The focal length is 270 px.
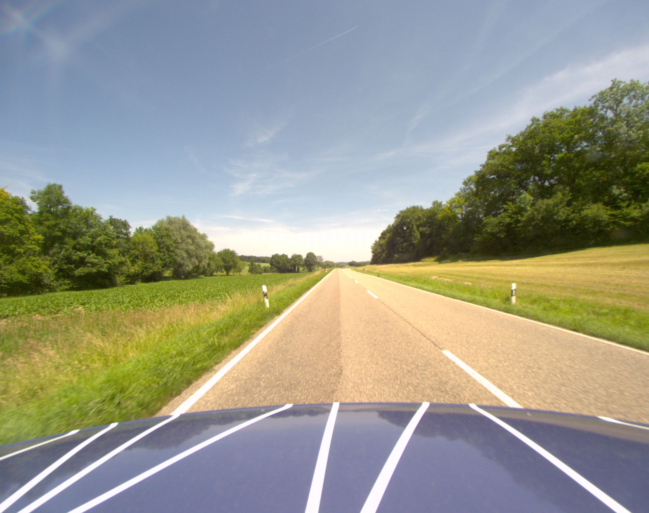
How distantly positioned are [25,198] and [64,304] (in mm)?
26430

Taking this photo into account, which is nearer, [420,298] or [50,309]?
[420,298]

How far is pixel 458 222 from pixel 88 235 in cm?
8066

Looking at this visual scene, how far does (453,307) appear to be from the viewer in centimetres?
1035

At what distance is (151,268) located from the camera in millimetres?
75919

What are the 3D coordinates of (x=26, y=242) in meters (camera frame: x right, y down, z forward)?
(-41.30, -1.81, 39.89)

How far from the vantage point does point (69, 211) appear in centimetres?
4898

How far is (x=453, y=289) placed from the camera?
17.0 meters

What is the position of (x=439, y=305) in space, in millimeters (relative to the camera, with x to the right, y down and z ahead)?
(4907, 2055, 10733)

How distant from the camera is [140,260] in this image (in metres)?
74.5

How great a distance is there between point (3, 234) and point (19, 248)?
2820 mm

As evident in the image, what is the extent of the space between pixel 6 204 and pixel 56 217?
8.35 meters

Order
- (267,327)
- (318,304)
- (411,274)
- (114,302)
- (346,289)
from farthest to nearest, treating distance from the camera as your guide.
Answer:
(411,274) > (114,302) > (346,289) > (318,304) > (267,327)

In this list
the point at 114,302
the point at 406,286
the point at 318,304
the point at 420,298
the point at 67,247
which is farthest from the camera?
the point at 67,247

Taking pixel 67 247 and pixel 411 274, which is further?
pixel 67 247

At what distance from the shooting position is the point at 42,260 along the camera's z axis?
132 ft

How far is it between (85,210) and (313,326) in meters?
68.6

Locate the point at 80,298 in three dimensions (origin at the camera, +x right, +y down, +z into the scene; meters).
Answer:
(-25.39, 4.54, 29.37)

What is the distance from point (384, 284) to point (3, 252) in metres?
50.6

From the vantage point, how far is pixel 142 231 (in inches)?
3285

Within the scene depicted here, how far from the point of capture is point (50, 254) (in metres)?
46.2

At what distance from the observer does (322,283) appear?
2457 cm

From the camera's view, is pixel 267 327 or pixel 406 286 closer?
pixel 267 327
